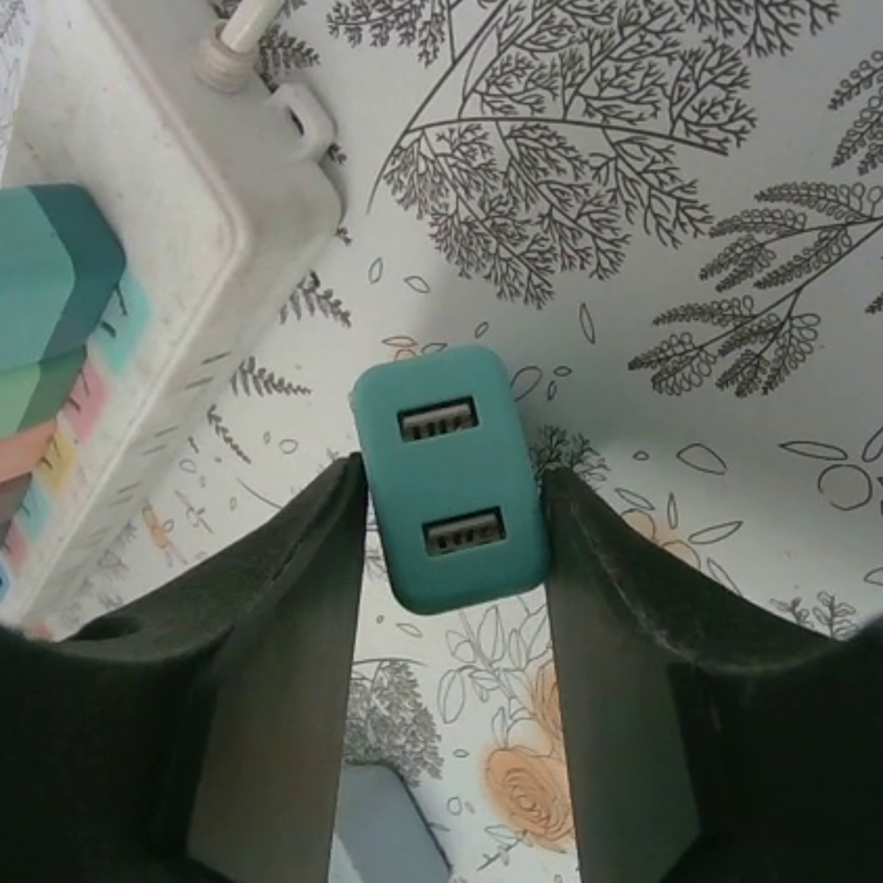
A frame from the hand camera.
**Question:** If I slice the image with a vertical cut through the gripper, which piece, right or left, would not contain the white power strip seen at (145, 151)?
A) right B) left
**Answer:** A

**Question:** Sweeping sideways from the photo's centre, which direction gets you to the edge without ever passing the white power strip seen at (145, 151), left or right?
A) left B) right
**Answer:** B

